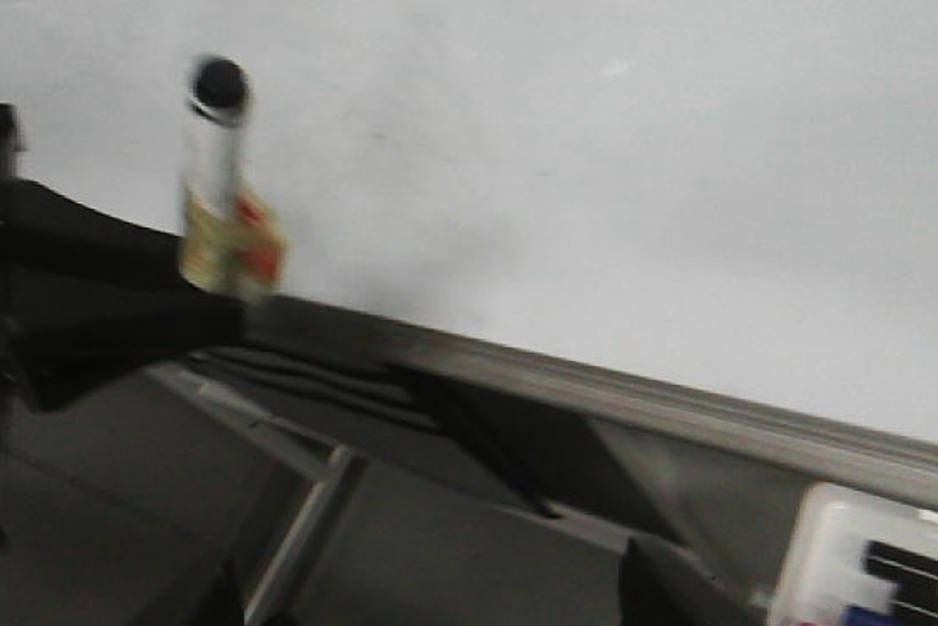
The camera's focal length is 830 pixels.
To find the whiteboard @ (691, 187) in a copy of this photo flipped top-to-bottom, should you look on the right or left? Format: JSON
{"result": "right"}
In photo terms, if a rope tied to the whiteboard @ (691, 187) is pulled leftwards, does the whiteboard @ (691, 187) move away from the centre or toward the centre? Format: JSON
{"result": "toward the centre"}
